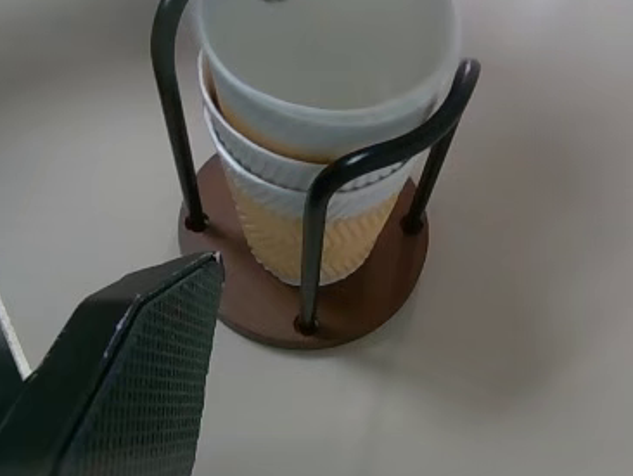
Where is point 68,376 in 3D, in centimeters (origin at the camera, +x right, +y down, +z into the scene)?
(-2.3, 1.3, 6.8)

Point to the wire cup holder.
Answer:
(313, 296)

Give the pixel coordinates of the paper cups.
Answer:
(326, 80)

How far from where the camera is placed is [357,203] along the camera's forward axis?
196mm

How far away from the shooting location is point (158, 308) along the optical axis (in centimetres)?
8.1

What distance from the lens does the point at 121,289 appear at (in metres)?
0.08

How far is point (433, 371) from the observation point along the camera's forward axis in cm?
27.6

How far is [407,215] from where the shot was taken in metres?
0.28

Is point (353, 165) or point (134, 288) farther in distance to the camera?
point (353, 165)

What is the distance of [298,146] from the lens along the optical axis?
6.90 inches

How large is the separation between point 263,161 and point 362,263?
0.360 ft

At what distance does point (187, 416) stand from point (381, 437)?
0.613 feet

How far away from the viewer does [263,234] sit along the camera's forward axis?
0.24m

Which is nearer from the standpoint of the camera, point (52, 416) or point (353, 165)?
point (52, 416)

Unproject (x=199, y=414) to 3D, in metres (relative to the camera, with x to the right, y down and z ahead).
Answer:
(-0.016, 0.024, 0.096)

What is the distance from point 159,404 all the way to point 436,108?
0.12 m

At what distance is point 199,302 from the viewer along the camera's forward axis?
0.10 m

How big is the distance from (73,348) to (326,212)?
11.7 centimetres
